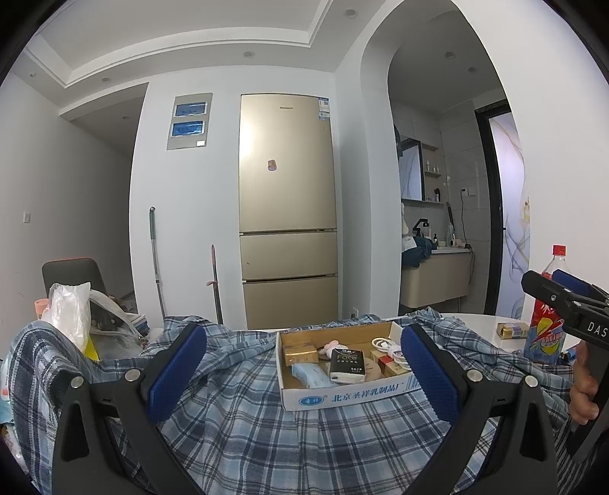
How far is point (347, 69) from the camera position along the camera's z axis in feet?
4.620

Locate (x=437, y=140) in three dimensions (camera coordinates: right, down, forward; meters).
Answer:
(1.398, -1.226, 1.957)

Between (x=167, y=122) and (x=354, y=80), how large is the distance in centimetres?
148.0

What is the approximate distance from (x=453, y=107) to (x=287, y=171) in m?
2.056

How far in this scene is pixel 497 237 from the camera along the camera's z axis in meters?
1.501

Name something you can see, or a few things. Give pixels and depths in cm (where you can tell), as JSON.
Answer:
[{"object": "white plastic bag", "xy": [68, 315]}, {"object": "gold fridge", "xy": [287, 209], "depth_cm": 119.3}, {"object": "blue plaid shirt", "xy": [244, 422], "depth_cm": 22.6}, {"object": "chair", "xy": [74, 272]}, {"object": "shallow cardboard box", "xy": [344, 392], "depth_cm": 25.6}]

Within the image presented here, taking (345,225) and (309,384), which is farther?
(345,225)

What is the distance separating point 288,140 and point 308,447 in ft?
4.190

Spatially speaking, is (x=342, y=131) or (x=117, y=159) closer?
(x=342, y=131)

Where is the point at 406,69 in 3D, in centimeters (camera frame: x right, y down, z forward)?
(83.5, -153.8, 131.9)

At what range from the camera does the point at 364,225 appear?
1.489 metres

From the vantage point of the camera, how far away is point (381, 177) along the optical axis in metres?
1.384

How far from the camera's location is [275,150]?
1.144m

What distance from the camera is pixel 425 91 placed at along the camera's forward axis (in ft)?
5.197

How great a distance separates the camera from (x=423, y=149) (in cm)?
190.0

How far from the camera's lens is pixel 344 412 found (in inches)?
9.91

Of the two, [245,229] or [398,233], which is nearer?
[245,229]

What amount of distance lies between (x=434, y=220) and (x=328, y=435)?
2.248m
